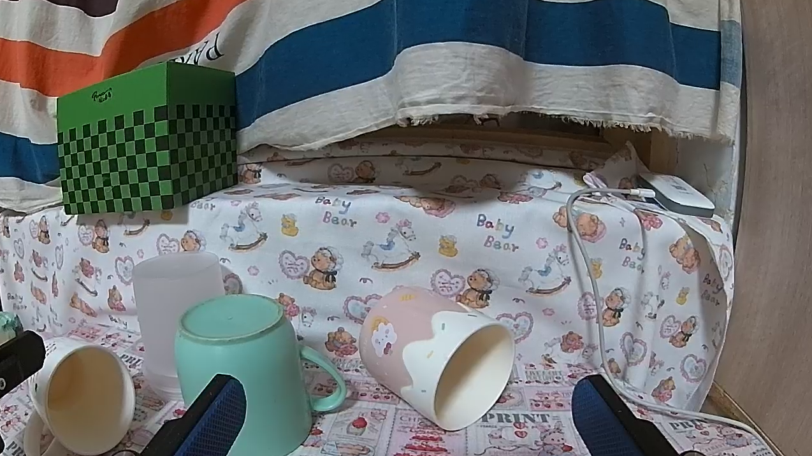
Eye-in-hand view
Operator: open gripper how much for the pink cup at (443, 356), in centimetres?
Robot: 7.4 cm
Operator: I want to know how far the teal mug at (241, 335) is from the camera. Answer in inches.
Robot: 8.1 in
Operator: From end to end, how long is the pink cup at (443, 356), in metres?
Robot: 0.117 m
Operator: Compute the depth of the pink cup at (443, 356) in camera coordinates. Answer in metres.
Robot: 0.231 m
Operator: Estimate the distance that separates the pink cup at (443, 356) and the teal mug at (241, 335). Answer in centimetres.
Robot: 11.9 cm
